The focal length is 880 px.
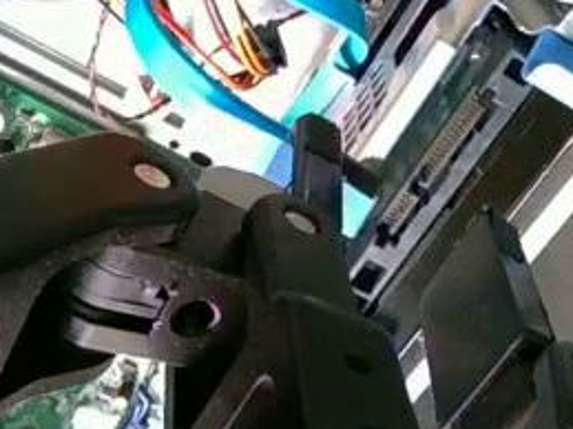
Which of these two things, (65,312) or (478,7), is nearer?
(65,312)

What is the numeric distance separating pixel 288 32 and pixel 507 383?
0.689 feet

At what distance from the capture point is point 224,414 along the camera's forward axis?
10.3 centimetres

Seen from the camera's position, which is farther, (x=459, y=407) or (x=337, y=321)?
(x=459, y=407)

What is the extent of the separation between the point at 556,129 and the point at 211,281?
0.09m

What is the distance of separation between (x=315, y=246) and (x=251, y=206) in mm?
14

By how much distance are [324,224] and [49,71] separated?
0.23 meters

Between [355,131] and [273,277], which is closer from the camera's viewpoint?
[273,277]

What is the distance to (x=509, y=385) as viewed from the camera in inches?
4.87

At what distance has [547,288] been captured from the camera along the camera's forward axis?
0.962 ft

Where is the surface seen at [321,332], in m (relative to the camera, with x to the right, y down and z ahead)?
(0.004, 0.013, 0.093)

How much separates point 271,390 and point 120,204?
0.03 metres

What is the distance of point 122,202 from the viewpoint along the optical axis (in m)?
0.10

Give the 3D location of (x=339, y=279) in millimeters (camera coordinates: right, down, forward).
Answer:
(7, 8, 108)

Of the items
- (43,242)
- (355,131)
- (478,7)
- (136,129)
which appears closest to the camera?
(43,242)

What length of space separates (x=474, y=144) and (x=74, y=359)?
99mm

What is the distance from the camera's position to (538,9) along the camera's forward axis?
0.17 metres

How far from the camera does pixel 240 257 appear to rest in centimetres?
11.4

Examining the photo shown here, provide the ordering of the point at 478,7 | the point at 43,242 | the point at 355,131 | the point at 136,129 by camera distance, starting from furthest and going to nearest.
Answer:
the point at 136,129 → the point at 355,131 → the point at 478,7 → the point at 43,242

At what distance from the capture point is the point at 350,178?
0.18 m

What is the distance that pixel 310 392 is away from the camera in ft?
0.27

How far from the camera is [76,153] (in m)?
0.11

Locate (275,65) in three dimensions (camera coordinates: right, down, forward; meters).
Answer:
(-0.003, -0.050, 0.299)
